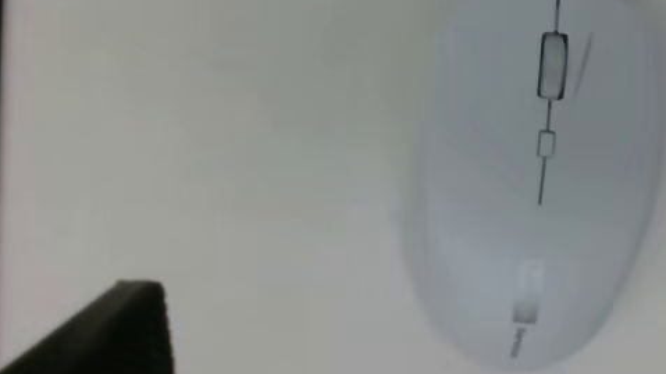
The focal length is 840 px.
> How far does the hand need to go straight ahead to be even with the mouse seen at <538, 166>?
Approx. 3.7 inches.
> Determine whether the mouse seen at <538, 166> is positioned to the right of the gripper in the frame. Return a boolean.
True
